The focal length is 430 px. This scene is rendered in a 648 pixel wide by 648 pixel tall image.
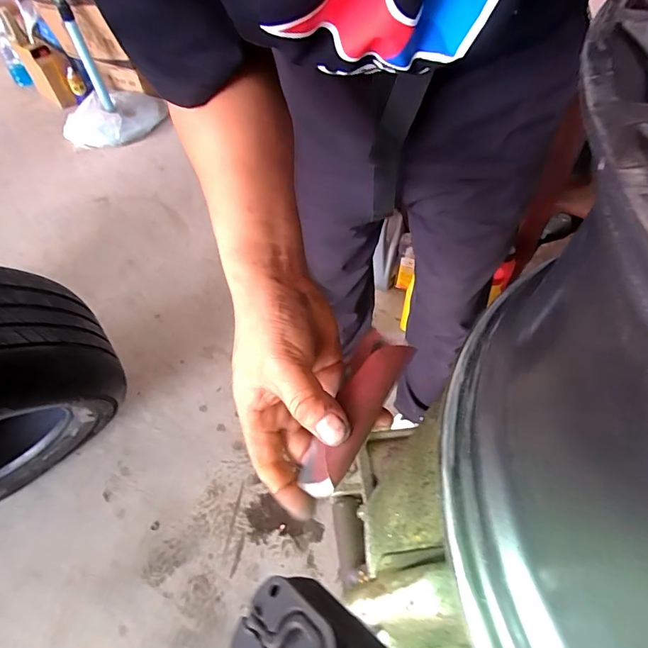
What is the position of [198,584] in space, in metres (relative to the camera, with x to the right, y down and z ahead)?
(-0.260, 0.539, 0.888)

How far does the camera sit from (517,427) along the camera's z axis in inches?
9.07

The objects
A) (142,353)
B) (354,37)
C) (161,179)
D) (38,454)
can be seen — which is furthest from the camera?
(161,179)

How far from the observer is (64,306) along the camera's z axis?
0.712 m

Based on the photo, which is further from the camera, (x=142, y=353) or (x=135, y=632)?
(x=142, y=353)

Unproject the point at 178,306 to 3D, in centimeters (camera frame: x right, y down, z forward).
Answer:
(-46.7, -5.6, 137.5)

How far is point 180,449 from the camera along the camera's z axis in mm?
1064

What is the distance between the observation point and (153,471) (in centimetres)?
103.2

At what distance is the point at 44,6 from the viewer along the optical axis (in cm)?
181.4

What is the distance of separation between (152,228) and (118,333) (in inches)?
20.73

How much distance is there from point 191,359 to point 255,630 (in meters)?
1.139

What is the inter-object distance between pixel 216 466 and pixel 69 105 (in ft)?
6.892

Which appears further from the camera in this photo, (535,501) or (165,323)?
(165,323)

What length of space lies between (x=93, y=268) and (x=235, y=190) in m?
1.338

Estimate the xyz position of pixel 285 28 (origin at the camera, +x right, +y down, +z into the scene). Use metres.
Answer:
(-0.022, -0.166, 0.241)

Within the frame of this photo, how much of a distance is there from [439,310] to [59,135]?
2148 millimetres

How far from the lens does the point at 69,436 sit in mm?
937

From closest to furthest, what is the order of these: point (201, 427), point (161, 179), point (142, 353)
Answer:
point (201, 427), point (142, 353), point (161, 179)

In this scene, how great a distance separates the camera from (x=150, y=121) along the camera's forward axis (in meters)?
2.067

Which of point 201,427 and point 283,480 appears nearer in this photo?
point 283,480

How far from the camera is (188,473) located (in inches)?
40.45

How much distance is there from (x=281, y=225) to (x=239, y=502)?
2.741ft

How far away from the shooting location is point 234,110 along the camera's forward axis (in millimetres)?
328
